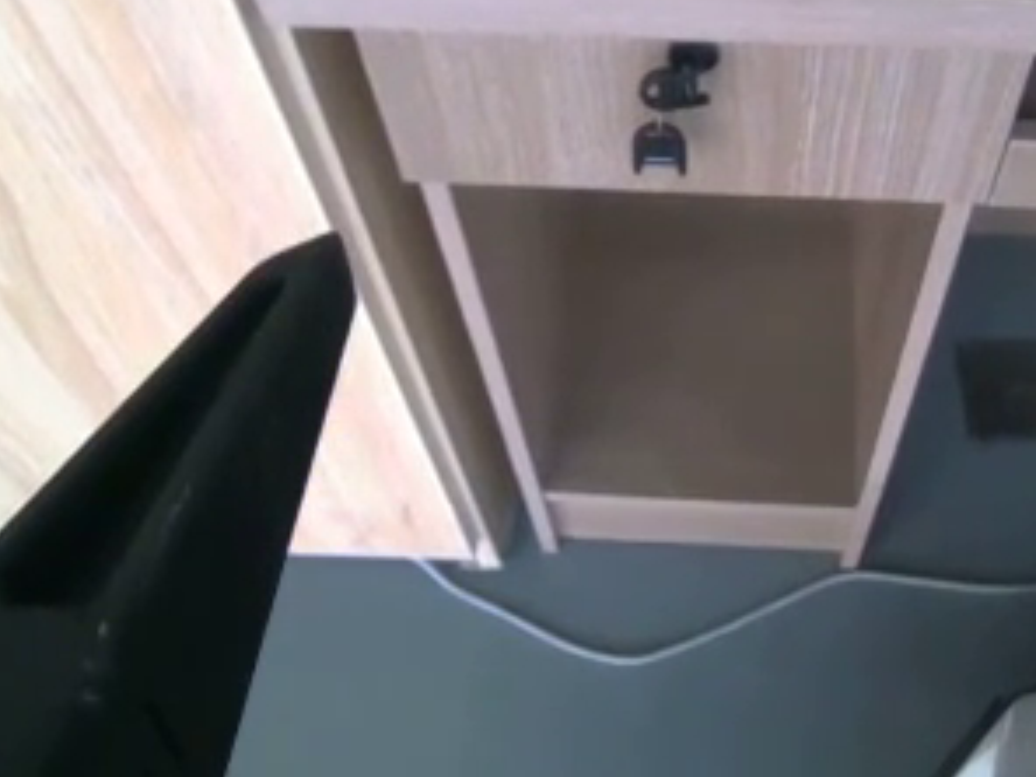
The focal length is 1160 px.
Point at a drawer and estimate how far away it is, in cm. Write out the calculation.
Location: (876, 124)
Edges: (384, 106), (1010, 129)
Size in pixels = √((1010 − 384)² + (129 − 106)²) = 626 px
True size ≈ 26.9 cm
Depth = focal length × true size / size in pixels = 1160 × 26.9 / 626 = 49.8 cm
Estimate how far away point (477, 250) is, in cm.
63.4
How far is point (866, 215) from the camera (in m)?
0.920
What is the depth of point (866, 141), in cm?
50.1
